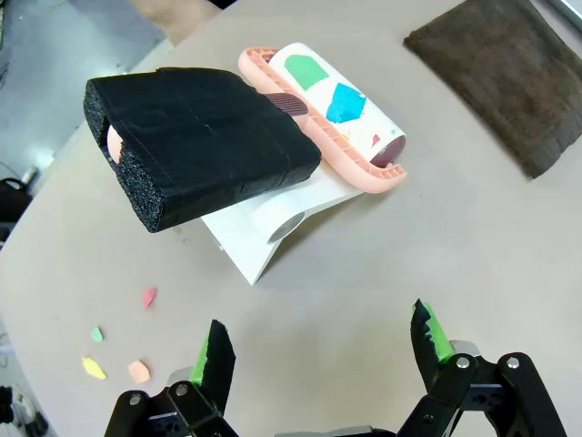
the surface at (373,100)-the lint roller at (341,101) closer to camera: lint roller at (341,101)
